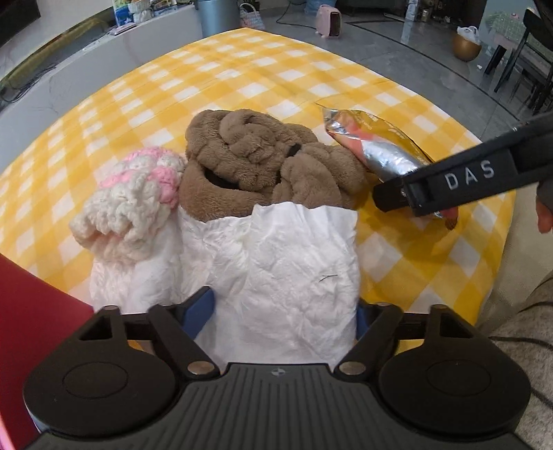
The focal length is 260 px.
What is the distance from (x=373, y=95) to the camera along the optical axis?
26.4 centimetres

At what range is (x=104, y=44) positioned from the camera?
2.838 feet

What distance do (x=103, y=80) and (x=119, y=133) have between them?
4.404ft

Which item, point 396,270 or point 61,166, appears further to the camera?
point 61,166

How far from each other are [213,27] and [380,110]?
1.425m

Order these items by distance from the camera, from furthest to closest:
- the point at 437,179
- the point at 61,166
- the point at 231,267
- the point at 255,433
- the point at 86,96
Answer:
the point at 86,96, the point at 61,166, the point at 231,267, the point at 437,179, the point at 255,433

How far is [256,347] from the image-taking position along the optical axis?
11.3cm

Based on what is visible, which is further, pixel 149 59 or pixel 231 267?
pixel 149 59

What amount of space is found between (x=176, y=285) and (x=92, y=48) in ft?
5.091

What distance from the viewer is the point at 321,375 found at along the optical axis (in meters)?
0.058

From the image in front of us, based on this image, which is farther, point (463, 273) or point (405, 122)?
point (405, 122)

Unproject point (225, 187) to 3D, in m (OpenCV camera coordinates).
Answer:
(-0.032, -0.027, 0.156)

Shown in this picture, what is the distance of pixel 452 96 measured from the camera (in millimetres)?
1050

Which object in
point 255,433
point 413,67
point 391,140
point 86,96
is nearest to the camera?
point 255,433

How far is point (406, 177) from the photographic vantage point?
109 millimetres

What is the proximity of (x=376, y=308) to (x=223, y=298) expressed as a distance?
71 mm

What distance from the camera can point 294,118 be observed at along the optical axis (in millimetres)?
233

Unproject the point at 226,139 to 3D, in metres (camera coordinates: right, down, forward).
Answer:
(-0.031, -0.056, 0.150)

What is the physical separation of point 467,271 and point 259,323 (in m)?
0.161

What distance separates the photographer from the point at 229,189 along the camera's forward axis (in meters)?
0.150

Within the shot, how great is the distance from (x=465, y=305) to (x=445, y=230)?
0.204 feet

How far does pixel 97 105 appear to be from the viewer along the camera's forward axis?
0.282 meters

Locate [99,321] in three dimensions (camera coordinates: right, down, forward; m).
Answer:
(-0.063, 0.032, 0.071)
